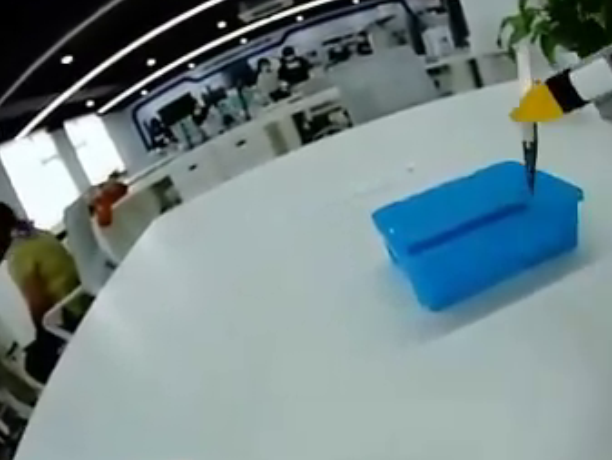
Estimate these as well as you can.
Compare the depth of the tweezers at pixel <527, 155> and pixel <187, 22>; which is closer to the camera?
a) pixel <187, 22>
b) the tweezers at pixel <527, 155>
b

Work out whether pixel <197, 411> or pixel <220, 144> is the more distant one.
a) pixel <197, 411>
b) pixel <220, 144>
b

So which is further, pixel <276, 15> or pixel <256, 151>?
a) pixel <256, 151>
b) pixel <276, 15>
b

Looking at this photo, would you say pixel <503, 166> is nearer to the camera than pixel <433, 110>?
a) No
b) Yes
b

